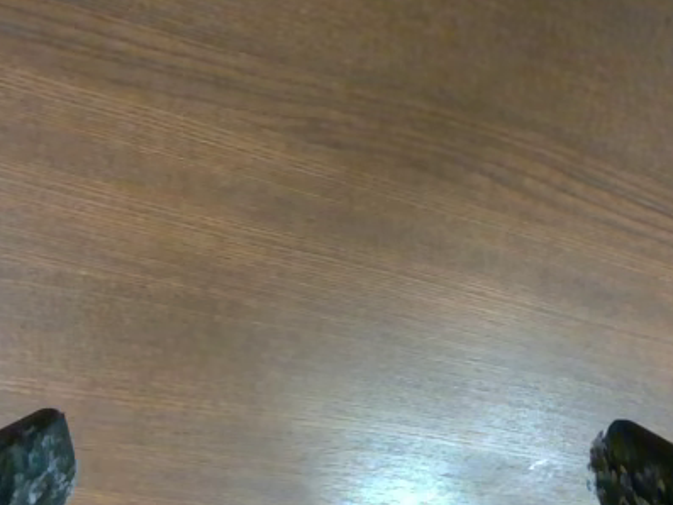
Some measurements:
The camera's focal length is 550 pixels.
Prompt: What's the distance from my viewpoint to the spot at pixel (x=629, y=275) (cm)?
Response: 38

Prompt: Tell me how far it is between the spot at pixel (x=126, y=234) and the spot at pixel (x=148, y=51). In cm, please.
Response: 10

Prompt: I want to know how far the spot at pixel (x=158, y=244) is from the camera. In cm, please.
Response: 31

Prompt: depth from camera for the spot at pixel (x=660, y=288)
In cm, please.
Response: 39

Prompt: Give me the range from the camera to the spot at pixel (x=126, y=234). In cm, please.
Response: 30

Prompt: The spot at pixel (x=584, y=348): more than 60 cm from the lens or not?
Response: No

